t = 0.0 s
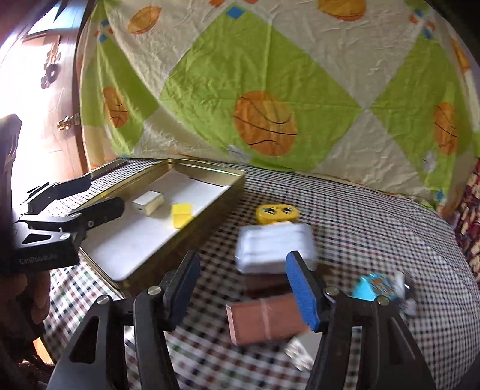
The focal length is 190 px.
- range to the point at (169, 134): 0.495 meters
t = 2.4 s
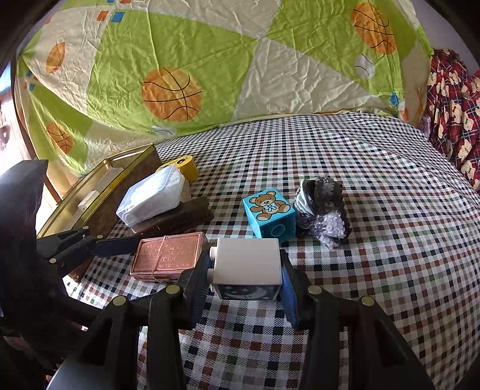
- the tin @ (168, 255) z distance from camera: 0.146 meters
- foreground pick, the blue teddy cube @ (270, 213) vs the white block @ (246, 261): The white block
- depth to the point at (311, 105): 0.372 meters
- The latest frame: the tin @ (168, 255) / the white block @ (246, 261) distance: 0.081 meters
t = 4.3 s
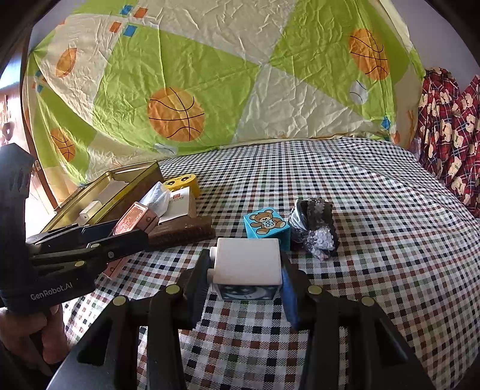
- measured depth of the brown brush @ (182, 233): 0.194 meters
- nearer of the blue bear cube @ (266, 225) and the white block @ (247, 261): The white block
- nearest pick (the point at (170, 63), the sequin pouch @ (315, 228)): The sequin pouch @ (315, 228)
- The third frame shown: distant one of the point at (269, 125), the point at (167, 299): The point at (269, 125)
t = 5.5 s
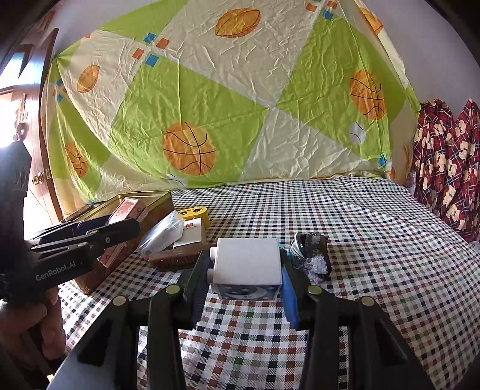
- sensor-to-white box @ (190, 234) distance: 0.256 meters
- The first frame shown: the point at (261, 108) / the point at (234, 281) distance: 0.368 meters
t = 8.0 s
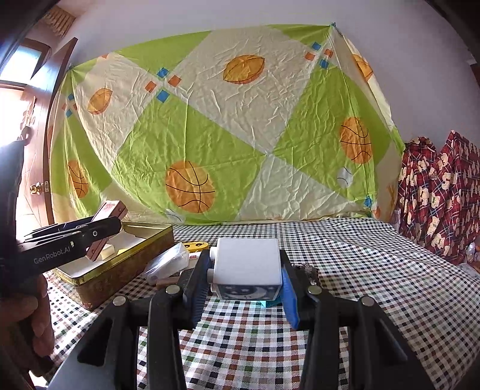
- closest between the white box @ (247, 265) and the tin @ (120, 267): The white box
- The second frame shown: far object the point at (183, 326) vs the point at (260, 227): The point at (260, 227)
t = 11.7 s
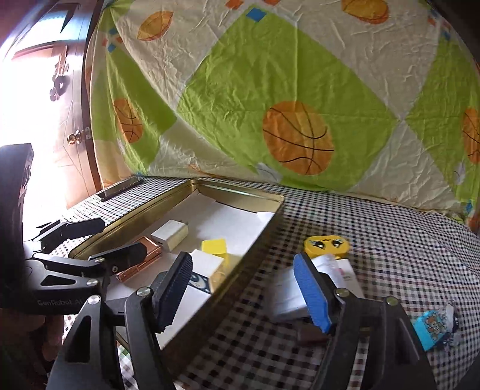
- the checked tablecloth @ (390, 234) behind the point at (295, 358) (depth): 0.143 meters
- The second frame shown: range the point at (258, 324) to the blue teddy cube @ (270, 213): 0.083 meters
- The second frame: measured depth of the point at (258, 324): 0.106 meters
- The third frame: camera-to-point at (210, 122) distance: 0.421 meters
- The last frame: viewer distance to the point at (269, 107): 0.343 meters
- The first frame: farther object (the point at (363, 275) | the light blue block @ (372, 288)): The point at (363, 275)
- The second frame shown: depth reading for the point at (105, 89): 0.325 meters
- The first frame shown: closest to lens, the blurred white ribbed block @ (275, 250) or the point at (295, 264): The point at (295, 264)
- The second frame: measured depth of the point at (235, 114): 0.407 meters
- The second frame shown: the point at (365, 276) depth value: 0.110 meters
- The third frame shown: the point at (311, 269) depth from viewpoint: 0.150 meters
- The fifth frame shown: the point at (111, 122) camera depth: 0.487 meters
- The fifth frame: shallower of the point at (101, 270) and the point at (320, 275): The point at (101, 270)
